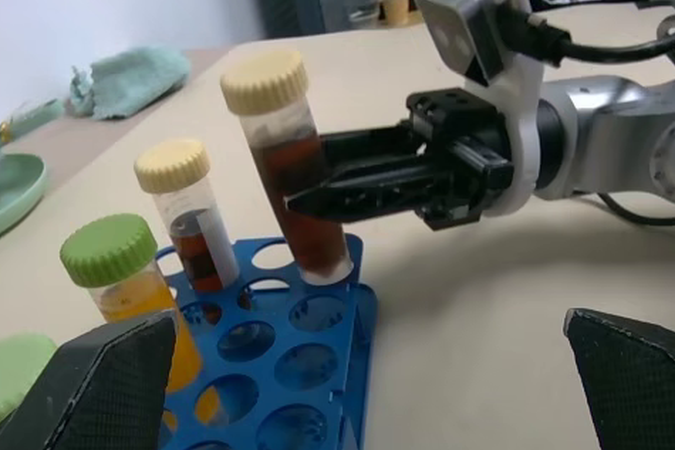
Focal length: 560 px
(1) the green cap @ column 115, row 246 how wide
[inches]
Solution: 1.3 in.
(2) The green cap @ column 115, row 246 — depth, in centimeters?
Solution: 19.9 cm.
